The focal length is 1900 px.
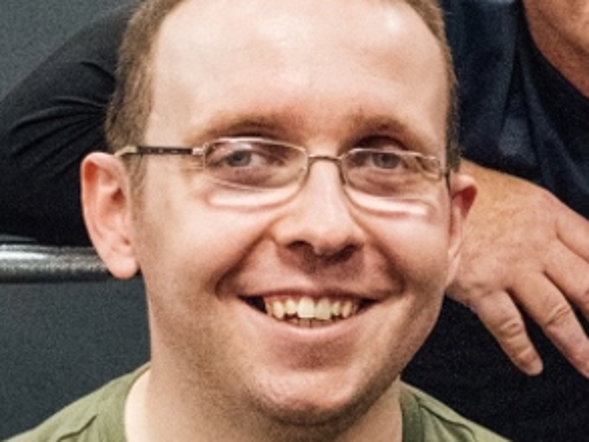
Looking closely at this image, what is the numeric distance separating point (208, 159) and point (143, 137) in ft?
0.24

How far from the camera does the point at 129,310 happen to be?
257 cm

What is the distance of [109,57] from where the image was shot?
1.53 metres

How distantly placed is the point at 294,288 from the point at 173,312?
84 millimetres

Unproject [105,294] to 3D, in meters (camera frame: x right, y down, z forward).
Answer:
(-0.25, 0.10, 2.57)

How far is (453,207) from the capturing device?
121 cm

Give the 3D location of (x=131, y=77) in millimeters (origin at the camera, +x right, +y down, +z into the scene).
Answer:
(-104, -92, 1235)

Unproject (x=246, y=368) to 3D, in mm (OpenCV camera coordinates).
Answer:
(-28, 87, 1127)

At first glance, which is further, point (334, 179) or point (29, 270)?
point (29, 270)

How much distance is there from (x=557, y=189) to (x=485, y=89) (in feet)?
0.36

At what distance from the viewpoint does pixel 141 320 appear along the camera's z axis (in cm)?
257

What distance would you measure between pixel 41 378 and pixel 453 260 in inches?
57.2

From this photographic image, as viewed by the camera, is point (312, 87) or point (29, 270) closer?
point (312, 87)

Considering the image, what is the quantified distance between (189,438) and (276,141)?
0.20 meters

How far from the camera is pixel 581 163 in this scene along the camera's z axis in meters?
1.64

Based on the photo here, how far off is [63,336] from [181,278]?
4.81 feet

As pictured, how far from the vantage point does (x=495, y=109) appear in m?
1.61

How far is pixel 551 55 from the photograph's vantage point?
162 cm

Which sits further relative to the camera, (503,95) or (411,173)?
(503,95)

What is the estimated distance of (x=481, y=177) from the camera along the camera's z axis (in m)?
1.52

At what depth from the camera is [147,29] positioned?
122 cm
